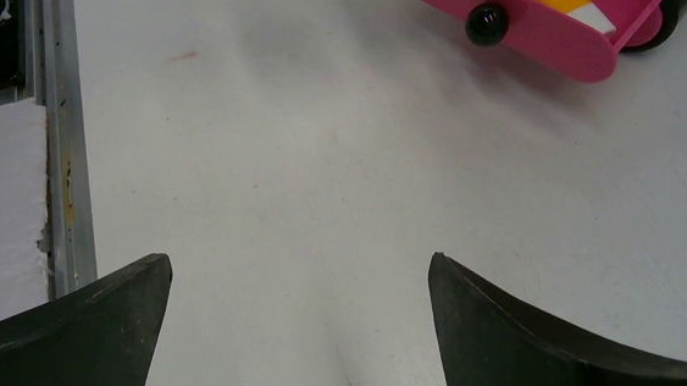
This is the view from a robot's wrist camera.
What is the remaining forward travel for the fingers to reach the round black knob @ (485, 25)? About 23.7 cm.
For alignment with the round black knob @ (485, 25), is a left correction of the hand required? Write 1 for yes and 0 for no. 0
